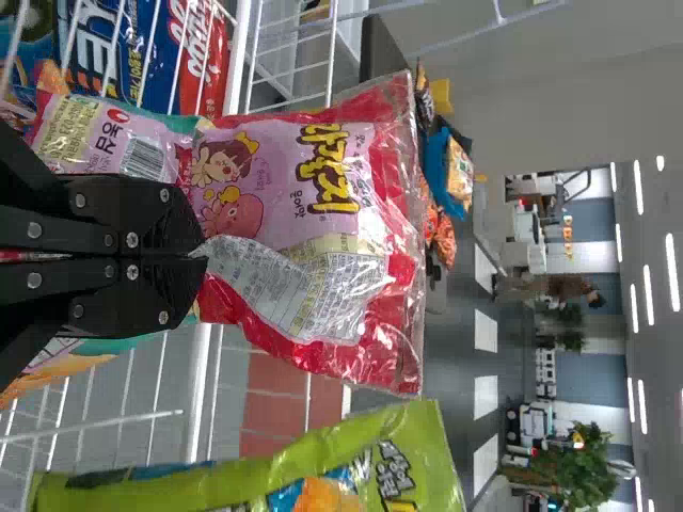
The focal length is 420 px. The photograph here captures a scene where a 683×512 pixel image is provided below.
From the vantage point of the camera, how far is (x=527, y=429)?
726.5 centimetres

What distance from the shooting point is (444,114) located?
1.65 m

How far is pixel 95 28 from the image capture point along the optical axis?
0.30 metres

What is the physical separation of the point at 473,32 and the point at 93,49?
4.643 feet

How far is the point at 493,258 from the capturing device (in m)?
6.71

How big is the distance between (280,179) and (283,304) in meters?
0.06

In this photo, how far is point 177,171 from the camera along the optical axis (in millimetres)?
212

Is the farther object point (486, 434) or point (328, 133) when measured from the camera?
point (486, 434)

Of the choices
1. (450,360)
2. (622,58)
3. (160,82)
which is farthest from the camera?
(450,360)

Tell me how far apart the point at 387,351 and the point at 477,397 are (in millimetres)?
5918

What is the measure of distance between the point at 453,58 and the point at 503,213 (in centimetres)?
523.7

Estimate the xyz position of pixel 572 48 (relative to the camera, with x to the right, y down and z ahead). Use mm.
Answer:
(736, -670, 1355)

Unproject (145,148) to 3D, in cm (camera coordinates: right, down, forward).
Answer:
(-9.7, -5.1, 20.3)

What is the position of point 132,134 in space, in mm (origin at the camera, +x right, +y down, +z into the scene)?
(-103, -58, 202)

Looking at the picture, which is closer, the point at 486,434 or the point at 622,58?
the point at 622,58

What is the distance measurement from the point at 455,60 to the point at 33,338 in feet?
5.48

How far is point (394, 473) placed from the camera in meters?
0.22

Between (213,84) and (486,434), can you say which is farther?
(486,434)

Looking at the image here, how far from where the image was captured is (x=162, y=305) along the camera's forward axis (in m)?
0.15

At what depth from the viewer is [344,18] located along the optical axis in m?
1.40

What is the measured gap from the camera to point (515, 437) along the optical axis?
287.45 inches

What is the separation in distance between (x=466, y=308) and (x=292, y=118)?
5364 mm

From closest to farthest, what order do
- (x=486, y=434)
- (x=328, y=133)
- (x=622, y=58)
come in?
(x=328, y=133) < (x=622, y=58) < (x=486, y=434)
